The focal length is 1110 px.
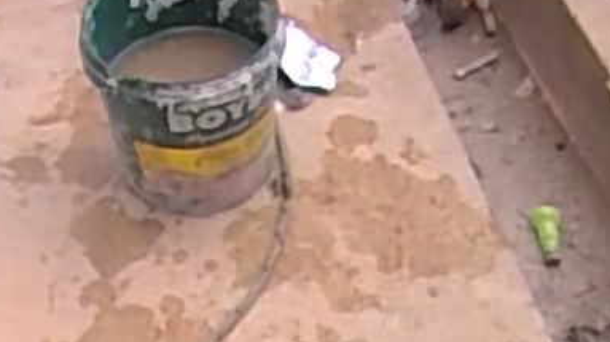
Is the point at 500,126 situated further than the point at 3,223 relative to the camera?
Yes

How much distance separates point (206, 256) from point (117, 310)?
16.3 cm

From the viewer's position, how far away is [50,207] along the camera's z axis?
1790 millimetres

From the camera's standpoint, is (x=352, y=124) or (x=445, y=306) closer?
(x=445, y=306)

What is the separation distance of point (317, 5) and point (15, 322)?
816 mm

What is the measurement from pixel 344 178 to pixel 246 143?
242 millimetres

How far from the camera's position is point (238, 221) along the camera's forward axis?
175.0 cm

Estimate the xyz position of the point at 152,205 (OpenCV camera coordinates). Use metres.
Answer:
(-0.234, 0.054, 1.718)

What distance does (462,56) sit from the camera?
89.08 inches

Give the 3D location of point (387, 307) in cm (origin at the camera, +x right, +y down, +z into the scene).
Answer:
(12.3, 20.4, 165.7)

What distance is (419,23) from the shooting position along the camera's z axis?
88.44 inches

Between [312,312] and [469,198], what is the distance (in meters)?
0.335

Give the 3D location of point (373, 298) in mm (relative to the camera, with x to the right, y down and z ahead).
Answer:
(102, 189, 1657)

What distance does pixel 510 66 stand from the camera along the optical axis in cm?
220.1

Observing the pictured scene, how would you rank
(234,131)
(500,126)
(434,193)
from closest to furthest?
(234,131), (434,193), (500,126)

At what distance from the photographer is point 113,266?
1.755m

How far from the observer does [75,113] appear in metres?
1.840

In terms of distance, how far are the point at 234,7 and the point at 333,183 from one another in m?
0.325

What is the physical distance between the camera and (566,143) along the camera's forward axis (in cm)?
205.5

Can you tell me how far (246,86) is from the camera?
5.137 feet

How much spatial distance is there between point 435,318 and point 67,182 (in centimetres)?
62.6

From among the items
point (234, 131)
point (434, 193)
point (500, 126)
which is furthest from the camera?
point (500, 126)

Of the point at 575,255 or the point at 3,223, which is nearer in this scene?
the point at 3,223
